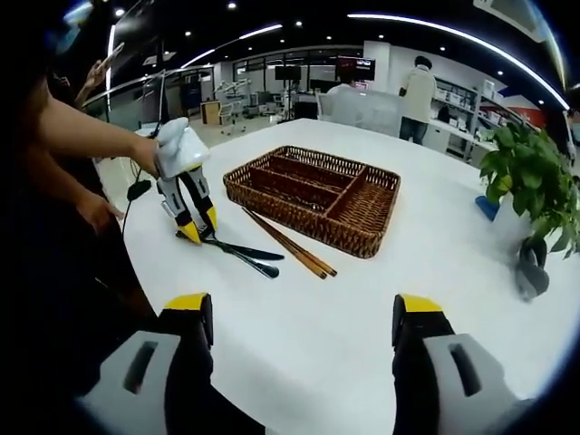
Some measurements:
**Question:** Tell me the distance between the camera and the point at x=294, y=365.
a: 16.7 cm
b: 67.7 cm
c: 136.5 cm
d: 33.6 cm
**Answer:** a

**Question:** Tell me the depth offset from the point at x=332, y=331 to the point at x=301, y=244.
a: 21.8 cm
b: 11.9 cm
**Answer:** b

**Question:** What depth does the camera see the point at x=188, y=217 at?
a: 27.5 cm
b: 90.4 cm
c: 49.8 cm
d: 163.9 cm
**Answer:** a

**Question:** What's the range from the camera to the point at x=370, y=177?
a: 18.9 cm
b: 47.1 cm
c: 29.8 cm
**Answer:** b

